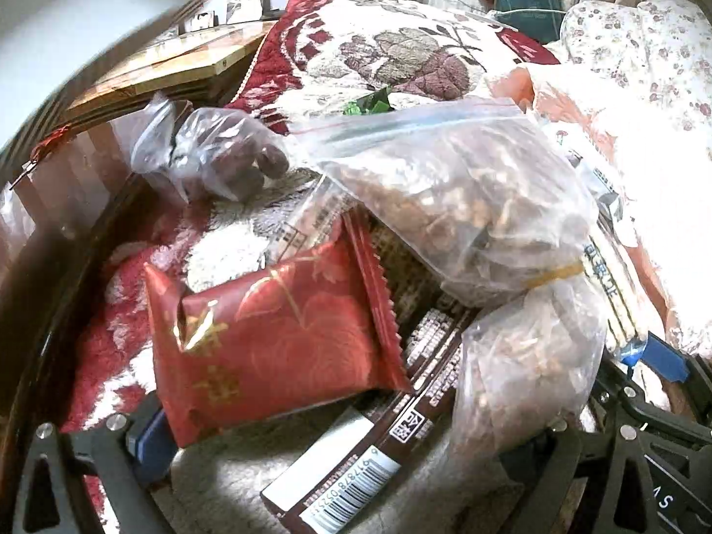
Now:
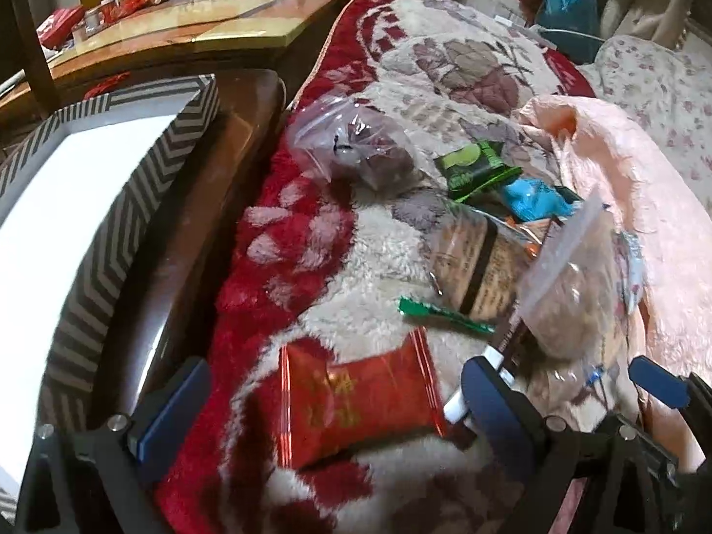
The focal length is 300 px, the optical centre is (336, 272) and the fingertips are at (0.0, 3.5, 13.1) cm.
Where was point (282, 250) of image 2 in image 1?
[125, 288]
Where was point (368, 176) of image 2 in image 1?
[219, 185]
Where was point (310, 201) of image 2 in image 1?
[170, 229]
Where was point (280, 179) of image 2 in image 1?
[156, 215]
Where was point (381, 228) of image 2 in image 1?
[220, 249]
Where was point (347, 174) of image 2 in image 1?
[198, 190]
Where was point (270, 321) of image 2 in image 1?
[108, 367]
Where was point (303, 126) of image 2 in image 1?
[136, 147]
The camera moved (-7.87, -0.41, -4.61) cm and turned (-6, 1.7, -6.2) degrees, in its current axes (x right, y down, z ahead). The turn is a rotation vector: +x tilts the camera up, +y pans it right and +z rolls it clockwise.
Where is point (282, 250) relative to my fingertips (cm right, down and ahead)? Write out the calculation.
Same point in image 1: (125, 288)
Lens distortion: too large to triangulate
Depth by eye ≈ 16.6 cm
Right of the camera = (x - centre x) * depth / focal length = (282 - 336) * 16.6 / 300 = -3.0 cm
Down from the camera = (y - centre y) * depth / focal length = (250 - 272) * 16.6 / 300 = -1.2 cm
From the fingertips = (right, down, depth) - fingertips = (-3.0, -1.2, 16.6) - (0.0, 3.5, 13.1) = (-3.0, -4.7, 3.5) cm
Between the fingers? no
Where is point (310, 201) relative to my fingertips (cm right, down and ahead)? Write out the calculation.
Same point in image 1: (170, 229)
Lens distortion: too large to triangulate
Depth by eye ≈ 19.1 cm
Right of the camera ≈ -1.7 cm
Down from the camera ≈ -4.7 cm
From the fingertips = (right, down, depth) - fingertips = (-1.7, -4.7, 19.1) - (0.0, 3.5, 13.1) = (-1.7, -8.2, 6.0) cm
Between the fingers? no
